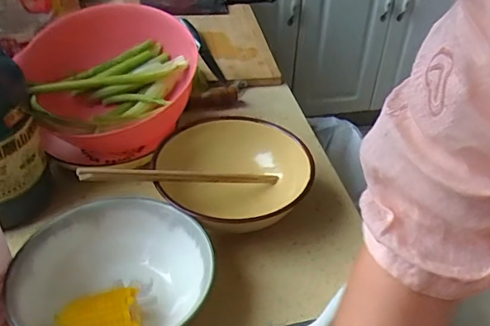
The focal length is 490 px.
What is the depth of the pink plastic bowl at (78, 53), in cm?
63.6
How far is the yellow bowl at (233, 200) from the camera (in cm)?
57.7
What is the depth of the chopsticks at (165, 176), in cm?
54.2
